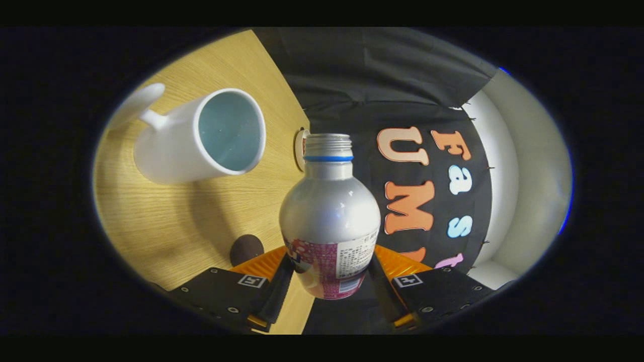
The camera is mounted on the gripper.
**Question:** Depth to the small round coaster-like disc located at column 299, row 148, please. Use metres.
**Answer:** 0.615 m

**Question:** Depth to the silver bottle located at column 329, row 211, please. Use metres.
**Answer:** 0.088 m

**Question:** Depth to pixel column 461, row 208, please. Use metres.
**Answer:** 0.723 m

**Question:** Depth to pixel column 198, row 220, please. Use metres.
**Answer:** 0.144 m

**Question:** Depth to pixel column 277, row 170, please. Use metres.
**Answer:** 0.458 m

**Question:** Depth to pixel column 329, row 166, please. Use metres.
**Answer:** 0.094 m

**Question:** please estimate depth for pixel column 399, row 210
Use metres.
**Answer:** 0.781 m

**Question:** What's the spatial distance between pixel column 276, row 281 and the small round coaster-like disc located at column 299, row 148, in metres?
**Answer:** 0.584 m

